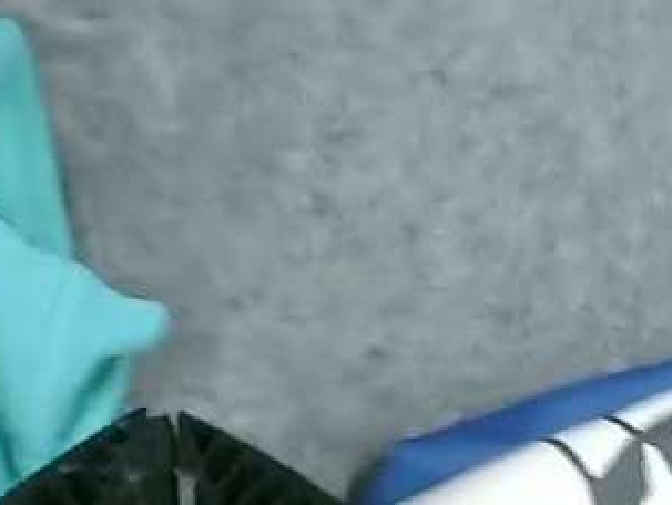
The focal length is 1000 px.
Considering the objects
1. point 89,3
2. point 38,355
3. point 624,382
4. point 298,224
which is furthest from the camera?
point 624,382

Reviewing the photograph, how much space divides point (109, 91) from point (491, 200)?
0.116 meters

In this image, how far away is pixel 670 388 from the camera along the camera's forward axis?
0.316 metres

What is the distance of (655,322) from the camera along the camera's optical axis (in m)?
0.333

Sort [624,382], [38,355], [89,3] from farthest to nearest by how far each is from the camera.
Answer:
[624,382] > [89,3] > [38,355]

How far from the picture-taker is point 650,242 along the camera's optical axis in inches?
12.91

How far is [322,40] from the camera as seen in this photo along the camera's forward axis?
0.894 feet

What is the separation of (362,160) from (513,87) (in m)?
0.051

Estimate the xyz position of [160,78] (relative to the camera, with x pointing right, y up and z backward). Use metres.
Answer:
(-0.044, 0.044, -0.255)

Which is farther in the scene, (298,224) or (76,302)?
(298,224)

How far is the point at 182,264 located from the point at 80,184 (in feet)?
0.112

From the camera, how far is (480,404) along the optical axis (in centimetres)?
30.9

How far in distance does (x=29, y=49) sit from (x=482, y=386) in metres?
0.163

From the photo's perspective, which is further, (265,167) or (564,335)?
(564,335)

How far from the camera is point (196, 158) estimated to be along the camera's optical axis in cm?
26.1

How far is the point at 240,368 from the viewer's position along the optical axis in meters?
0.275

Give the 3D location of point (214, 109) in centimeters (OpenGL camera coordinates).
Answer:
(-3.2, 3.7, -26.2)

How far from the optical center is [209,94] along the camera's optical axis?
0.855 feet

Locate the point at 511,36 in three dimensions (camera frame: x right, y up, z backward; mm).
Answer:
(49, 61, -297)

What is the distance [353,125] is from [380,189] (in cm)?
2.0

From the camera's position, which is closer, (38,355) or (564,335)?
(38,355)

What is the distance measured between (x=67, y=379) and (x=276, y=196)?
3.30 inches

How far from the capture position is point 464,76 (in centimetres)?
29.2
